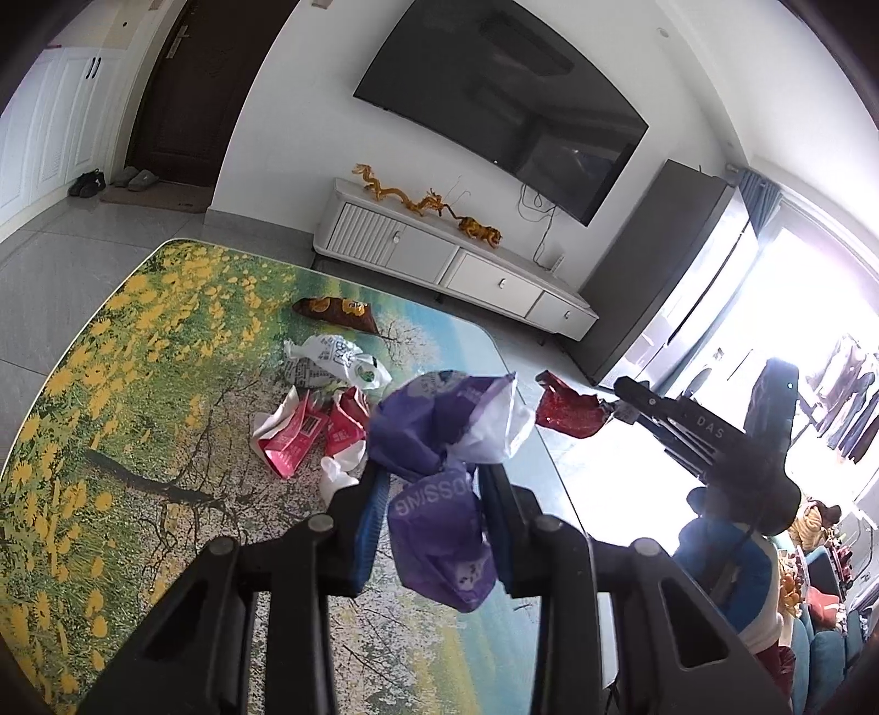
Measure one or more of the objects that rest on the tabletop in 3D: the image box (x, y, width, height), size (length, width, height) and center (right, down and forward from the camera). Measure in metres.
pink snack package: [259, 393, 70, 86], [0.061, 0.033, 0.032], [-0.117, 0.064, 0.247] m

